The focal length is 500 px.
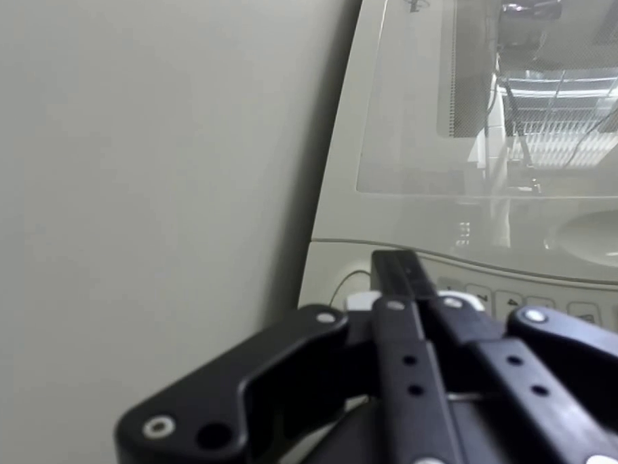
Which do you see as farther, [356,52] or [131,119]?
[356,52]

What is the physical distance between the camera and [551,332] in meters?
0.11

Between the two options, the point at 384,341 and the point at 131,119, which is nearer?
the point at 384,341

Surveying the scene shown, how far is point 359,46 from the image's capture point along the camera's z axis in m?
0.33

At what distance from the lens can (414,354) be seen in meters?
0.10

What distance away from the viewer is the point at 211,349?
189 mm

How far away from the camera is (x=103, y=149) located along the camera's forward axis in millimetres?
128

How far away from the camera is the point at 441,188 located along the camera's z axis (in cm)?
25.6

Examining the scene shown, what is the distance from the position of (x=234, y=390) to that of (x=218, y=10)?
0.15m

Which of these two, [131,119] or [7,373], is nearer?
[7,373]

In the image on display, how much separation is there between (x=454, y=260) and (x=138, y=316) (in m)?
0.14

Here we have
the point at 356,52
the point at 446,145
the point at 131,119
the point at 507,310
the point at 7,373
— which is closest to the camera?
the point at 7,373

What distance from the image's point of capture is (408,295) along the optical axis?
0.14m

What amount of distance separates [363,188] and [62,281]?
17.4cm

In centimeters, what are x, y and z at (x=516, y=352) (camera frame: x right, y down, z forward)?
(4.2, 2.4, 10.1)

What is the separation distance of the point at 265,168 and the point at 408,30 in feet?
0.56

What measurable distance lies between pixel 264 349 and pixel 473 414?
4.3 cm

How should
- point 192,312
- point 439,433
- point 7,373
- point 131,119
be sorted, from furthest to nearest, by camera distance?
point 192,312
point 131,119
point 7,373
point 439,433

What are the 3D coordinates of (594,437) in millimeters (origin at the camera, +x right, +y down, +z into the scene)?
(43, 31, 75)

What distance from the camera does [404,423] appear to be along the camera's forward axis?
0.256ft

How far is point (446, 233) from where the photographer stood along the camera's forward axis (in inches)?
9.42

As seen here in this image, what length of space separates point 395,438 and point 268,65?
0.657ft

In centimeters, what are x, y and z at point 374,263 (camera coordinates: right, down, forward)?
(2.0, 1.0, 15.6)
